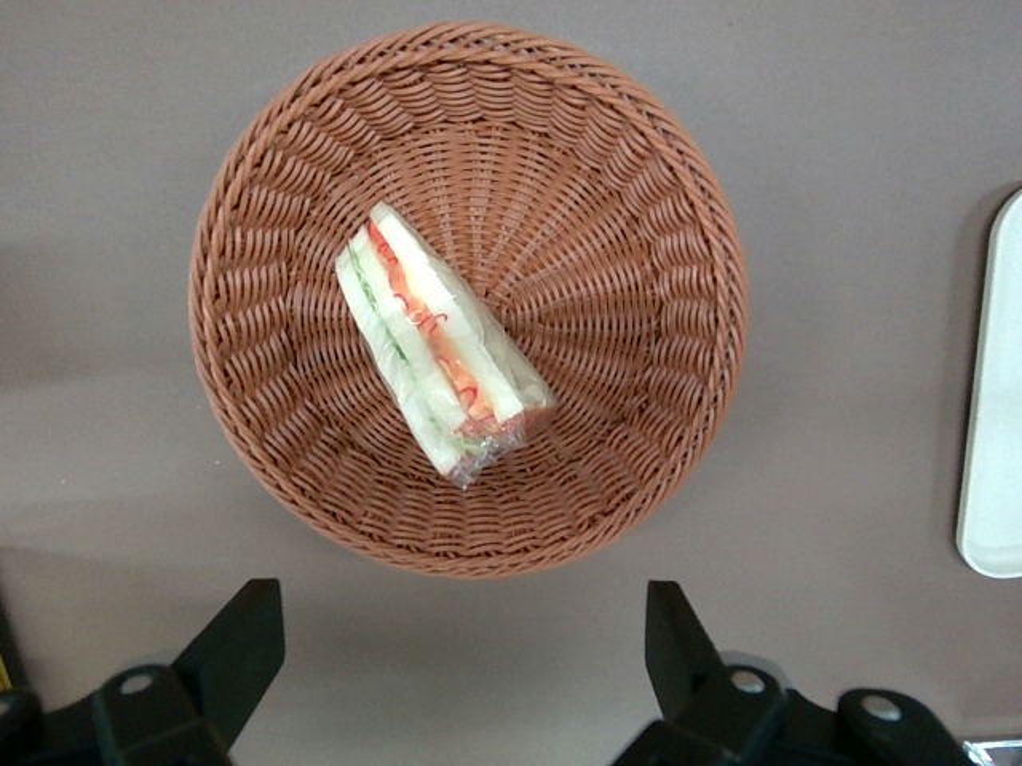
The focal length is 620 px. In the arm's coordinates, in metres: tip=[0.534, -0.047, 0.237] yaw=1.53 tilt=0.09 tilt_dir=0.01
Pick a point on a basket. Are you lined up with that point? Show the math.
Basket: at (641, 241)
Spot straight below the gripper: (484, 454)
Offset right in the picture: about 0.087 m
Offset up in the picture: about 0.086 m
Picture right, in the arm's axes = (cos(yaw), sin(yaw)) = (cos(1.53), sin(1.53)) = (0.041, 0.999)
Picture up, in the arm's axes = (-sin(yaw), cos(yaw)) = (-0.999, 0.041)
Move = offset right * picture right + offset up * picture up = 0.087 * (0.041, 0.999) + 0.086 * (-0.999, 0.041) = (-0.082, 0.090) m
Target = tip + move = (0.534, -0.047) + (-0.082, 0.090) = (0.452, 0.043) m
Length of the move = sqrt((-0.082)^2 + 0.090^2) = 0.122 m
Lined up (within 0.02 m)? 0.122 >= 0.02, so no
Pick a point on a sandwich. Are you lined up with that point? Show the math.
Sandwich: at (441, 343)
Spot straight below the gripper: (484, 454)
Offset right in the picture: about -0.020 m
Offset up in the picture: about 0.043 m
Picture right, in the arm's axes = (cos(yaw), sin(yaw)) = (cos(1.53), sin(1.53)) = (0.041, 0.999)
Picture up, in the arm's axes = (-sin(yaw), cos(yaw)) = (-0.999, 0.041)
Move = offset right * picture right + offset up * picture up = -0.020 * (0.041, 0.999) + 0.043 * (-0.999, 0.041) = (-0.044, -0.018) m
Target = tip + move = (0.534, -0.047) + (-0.044, -0.018) = (0.490, -0.065) m
Length of the move = sqrt((-0.044)^2 + (-0.018)^2) = 0.048 m
Lined up (within 0.02 m)? 0.048 >= 0.02, so no
